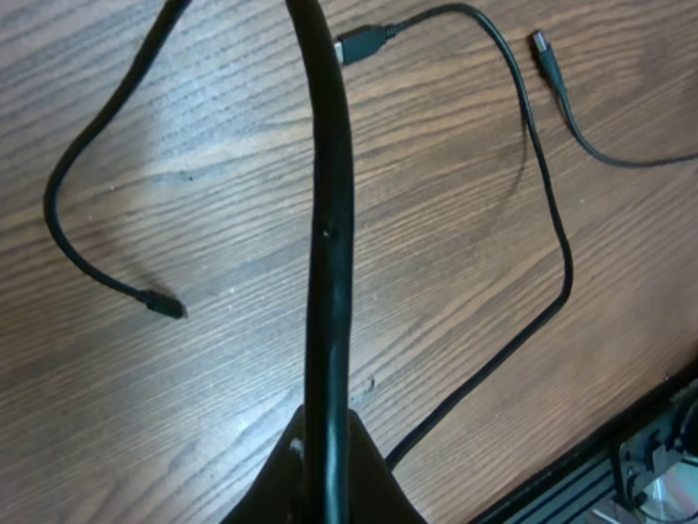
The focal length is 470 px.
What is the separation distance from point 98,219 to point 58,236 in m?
0.021

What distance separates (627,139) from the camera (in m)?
0.395

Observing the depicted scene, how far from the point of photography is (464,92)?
12.71 inches

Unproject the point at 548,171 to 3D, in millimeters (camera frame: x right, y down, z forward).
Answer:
(154, -70, 368)

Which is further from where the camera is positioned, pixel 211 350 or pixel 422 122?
pixel 422 122

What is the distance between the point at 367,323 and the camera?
12.97 inches

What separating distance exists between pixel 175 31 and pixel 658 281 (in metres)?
0.456

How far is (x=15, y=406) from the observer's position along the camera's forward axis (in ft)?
0.814

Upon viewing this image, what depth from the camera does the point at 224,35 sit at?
0.832ft

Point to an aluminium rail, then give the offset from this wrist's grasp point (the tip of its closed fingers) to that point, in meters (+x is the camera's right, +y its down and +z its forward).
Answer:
(658, 409), offset (0.298, 0.107, 0.360)

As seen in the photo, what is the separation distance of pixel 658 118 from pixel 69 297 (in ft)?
1.517

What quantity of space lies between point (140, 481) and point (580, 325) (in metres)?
0.367

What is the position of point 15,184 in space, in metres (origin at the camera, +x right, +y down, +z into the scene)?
(-0.166, -0.039, 0.228)

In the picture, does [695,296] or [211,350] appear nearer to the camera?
[211,350]

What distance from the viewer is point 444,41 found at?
1.012ft

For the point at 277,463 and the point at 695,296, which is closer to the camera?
the point at 277,463

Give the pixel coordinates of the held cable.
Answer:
[326,219]

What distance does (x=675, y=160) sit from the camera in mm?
425

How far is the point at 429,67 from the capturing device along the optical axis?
1.010 ft
